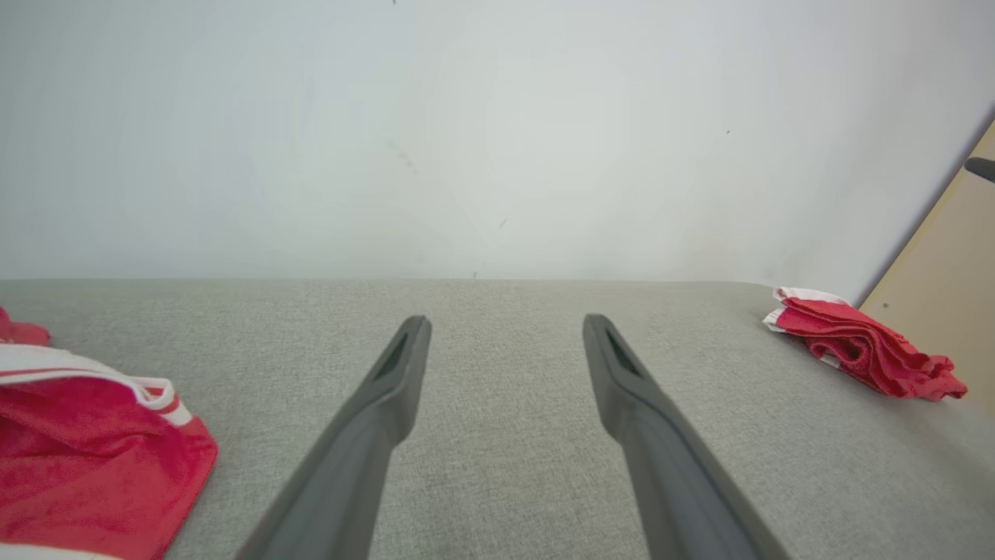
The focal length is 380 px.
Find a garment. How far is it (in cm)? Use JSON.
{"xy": [848, 339], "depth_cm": 36.0}
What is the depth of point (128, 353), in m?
0.210
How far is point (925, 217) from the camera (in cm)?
105.3
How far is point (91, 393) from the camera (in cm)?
14.3
